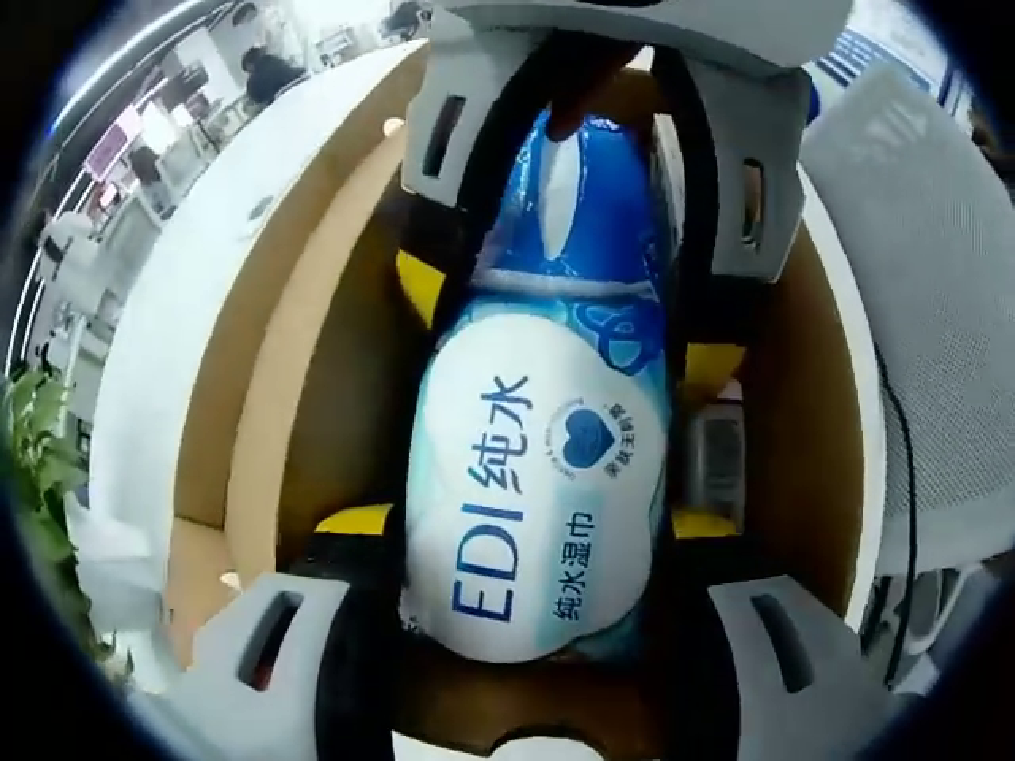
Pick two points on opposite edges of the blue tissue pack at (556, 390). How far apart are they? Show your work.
Physical size ≈ 8.0 cm
Endpoints: (423, 380), (670, 399)
Size in pixels = √((670 - 423)² + (399 - 380)²) = 248 px
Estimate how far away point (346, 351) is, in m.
0.100
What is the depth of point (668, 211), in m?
0.127
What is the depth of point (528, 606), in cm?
7.8
